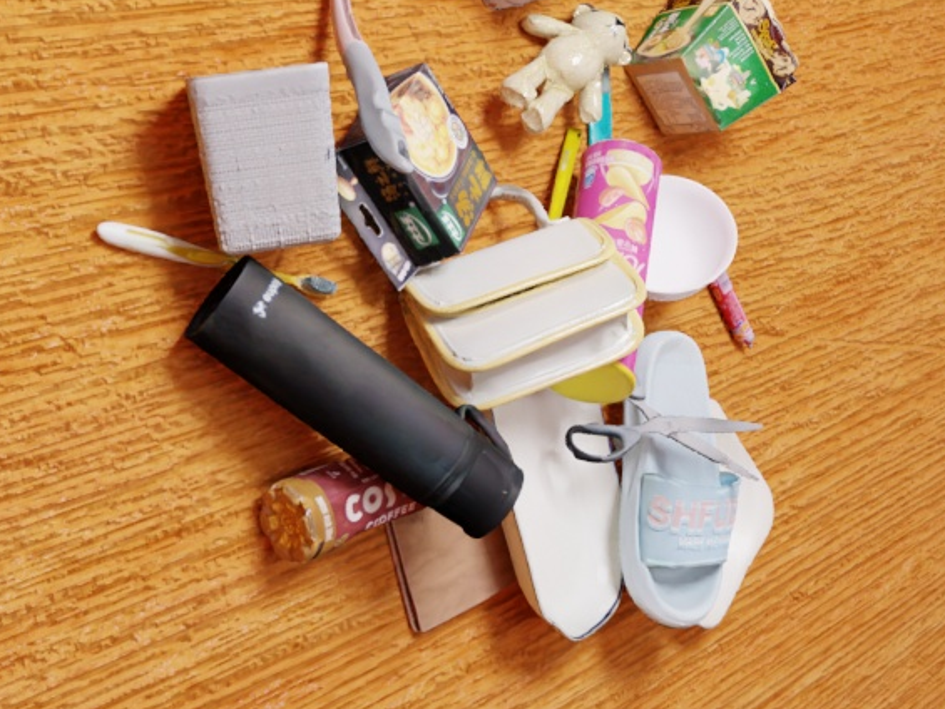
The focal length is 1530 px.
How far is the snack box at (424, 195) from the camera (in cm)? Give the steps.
Edge pixels: (359, 114), (447, 257)
Actual size across the line of sight ≈ 12.2 cm
Size in the image = √((447 - 359)² + (257 - 114)²) = 168 px
Distance = focal length · actual size / size in the image = 1530 · 12.2 / 168 = 111.1 cm
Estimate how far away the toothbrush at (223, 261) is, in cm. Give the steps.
Edge pixels: (96, 230), (337, 290)
Actual size across the line of sight ≈ 16.6 cm
Size in the image = √((337 - 96)² + (290 - 230)²) = 248 px
Distance = focal length · actual size / size in the image = 1530 · 16.6 / 248 = 102.4 cm
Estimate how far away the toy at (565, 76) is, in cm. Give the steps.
Edge pixels: (619, 17), (527, 130)
Actual size across the line of sight ≈ 11.8 cm
Size in the image = √((619 - 527)² + (130 - 17)²) = 146 px
Distance = focal length · actual size / size in the image = 1530 · 11.8 / 146 = 123.7 cm
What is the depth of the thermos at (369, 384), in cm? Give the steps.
Edge pixels: (211, 292), (512, 510)
Actual size across the line of sight ≈ 25.0 cm
Size in the image = √((512 - 211)² + (510 - 292)²) = 372 px
Distance = focal length · actual size / size in the image = 1530 · 25.0 / 372 = 102.8 cm
